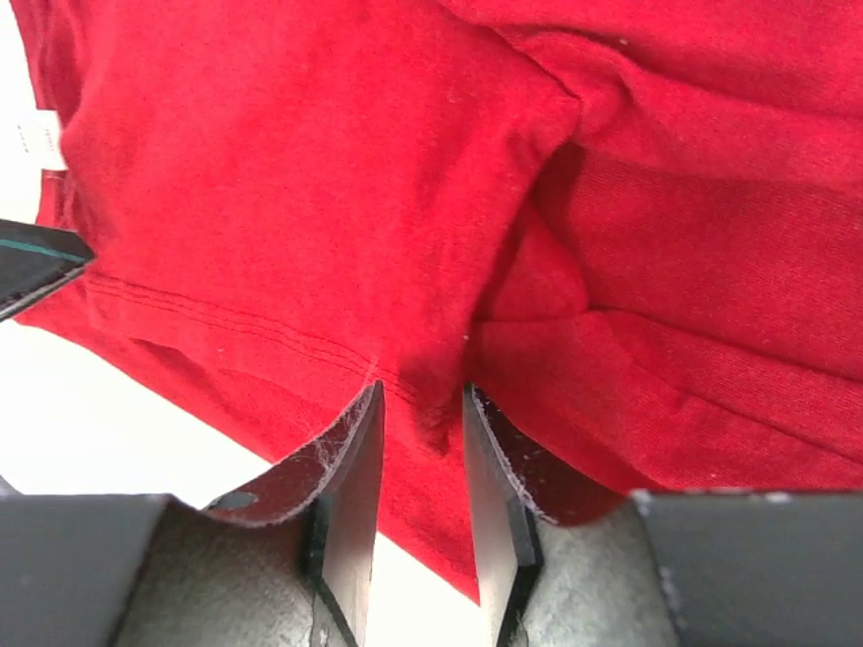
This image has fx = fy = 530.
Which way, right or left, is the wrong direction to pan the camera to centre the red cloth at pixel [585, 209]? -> Left
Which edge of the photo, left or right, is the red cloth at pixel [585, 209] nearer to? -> Right
